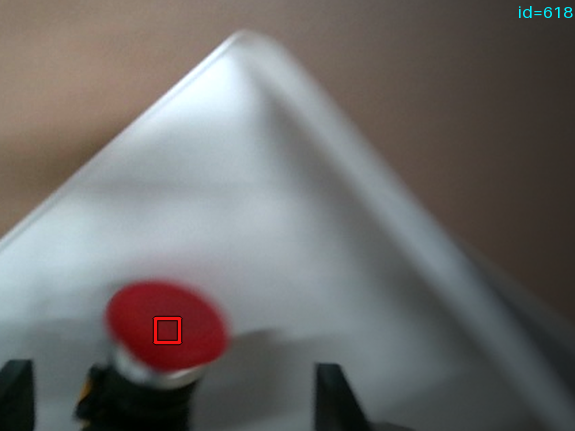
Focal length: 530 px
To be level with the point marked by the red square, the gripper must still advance 4 centimetres.
